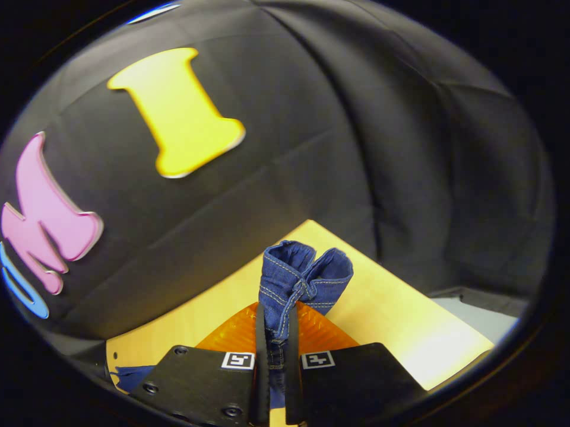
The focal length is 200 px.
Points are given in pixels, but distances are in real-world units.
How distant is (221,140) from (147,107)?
0.141m

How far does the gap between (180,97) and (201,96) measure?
3.4cm

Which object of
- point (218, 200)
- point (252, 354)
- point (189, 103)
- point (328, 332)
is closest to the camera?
point (252, 354)

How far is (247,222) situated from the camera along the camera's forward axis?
0.391 m

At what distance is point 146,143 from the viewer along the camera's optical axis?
0.692 feet

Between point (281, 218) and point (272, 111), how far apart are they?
10.41 inches

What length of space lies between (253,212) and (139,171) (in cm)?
24.1

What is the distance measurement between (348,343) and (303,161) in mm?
389

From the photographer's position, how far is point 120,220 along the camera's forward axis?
0.225 m

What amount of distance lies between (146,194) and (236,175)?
0.534ft

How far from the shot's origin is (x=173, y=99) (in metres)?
0.196

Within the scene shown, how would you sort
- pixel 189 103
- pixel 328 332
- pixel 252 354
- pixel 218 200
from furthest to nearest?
1. pixel 218 200
2. pixel 189 103
3. pixel 328 332
4. pixel 252 354

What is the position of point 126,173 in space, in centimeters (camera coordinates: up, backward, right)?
(7.3, -21.0, -24.2)

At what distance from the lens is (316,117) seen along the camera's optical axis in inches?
14.77

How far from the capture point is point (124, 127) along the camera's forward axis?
17.6cm

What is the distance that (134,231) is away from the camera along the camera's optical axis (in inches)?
9.78

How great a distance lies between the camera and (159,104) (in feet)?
0.614

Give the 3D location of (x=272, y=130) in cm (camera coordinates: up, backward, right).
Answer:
(18.1, -33.1, -2.1)

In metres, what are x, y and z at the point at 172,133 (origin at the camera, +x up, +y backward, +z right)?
(0.138, -0.223, -0.164)

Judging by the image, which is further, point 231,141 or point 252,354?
point 231,141

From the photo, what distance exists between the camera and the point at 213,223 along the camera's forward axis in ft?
1.135

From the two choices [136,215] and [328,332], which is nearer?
[328,332]

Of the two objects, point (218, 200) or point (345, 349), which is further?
point (218, 200)
